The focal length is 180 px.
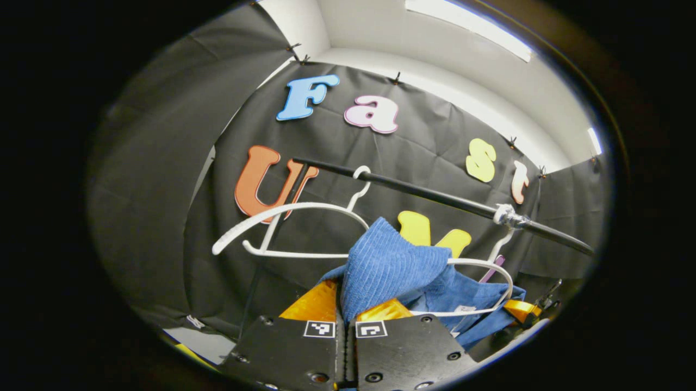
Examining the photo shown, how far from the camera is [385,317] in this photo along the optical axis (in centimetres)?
7.4

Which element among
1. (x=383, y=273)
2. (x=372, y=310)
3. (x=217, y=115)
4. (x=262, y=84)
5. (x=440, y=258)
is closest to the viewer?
(x=372, y=310)

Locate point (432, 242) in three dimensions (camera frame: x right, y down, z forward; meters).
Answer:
(0.301, 0.176, 0.535)

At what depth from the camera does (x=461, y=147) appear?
0.618 m

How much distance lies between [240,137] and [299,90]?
1.214ft

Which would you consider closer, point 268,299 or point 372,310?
point 372,310

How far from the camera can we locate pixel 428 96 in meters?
0.668

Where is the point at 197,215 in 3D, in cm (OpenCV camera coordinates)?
(-66.8, 8.8, 56.1)

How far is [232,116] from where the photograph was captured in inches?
22.36

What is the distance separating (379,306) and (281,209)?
0.142 m

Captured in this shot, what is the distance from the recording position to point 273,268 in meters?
0.553

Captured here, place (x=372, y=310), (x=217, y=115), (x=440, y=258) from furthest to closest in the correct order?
(x=217, y=115)
(x=440, y=258)
(x=372, y=310)

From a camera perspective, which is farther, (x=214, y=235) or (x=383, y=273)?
(x=214, y=235)

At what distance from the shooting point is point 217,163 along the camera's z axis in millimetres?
592

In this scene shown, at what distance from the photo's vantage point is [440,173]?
597 millimetres

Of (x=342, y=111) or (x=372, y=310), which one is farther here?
(x=342, y=111)

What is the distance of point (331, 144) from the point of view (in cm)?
63.3

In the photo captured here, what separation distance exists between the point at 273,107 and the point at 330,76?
33.9 centimetres

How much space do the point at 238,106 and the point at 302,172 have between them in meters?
0.591

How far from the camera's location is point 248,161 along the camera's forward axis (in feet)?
2.019

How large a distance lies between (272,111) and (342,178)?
497 mm

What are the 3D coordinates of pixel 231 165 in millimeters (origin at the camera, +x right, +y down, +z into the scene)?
(-478, -153, 604)

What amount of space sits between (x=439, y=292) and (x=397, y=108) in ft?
2.532
